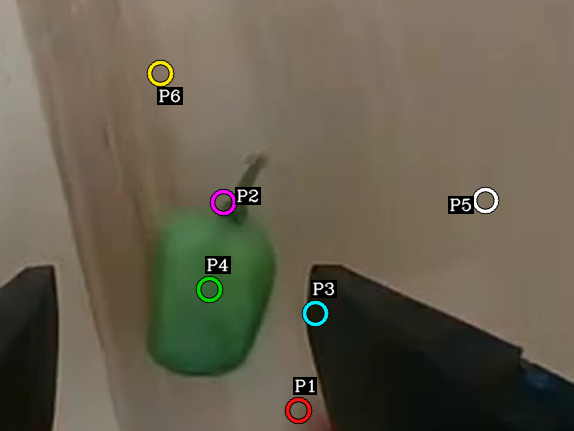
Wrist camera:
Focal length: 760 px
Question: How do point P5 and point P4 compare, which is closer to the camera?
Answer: point P4

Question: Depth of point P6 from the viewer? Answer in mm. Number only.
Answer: 158

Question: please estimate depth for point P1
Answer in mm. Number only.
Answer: 173

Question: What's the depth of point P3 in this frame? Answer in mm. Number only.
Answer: 109

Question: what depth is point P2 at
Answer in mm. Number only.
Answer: 164

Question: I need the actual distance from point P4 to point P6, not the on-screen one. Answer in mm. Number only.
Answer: 47

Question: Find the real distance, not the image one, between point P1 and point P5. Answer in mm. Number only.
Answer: 63

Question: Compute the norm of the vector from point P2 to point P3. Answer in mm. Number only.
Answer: 60

